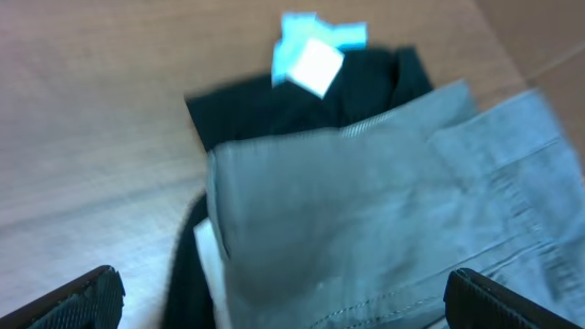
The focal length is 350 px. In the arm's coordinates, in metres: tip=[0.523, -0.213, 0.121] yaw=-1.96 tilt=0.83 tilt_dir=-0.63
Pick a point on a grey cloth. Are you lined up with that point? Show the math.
Grey cloth: at (400, 198)
Where the gripper would land if it went straight down: (247, 288)
Offset right in the picture ≈ 0.075 m
Offset up in the picture ≈ 0.044 m
Picture right, in the arm's axes = (cos(yaw), sin(yaw)) = (cos(-1.96), sin(-1.96)) = (-0.379, -0.925)
Picture up, in the arm's axes = (-sin(yaw), cos(yaw)) = (0.925, -0.379)
Move = offset right * picture right + offset up * picture up = 0.075 * (-0.379, -0.925) + 0.044 * (0.925, -0.379) = (0.012, -0.086) m
New position = tip + move = (0.523, -0.213) + (0.012, -0.086) = (0.535, -0.299) m
Distance to move = sqrt(0.012^2 + (-0.086)^2) = 0.087 m
Lined up (within 0.02 m)? 0.087 >= 0.02, so no
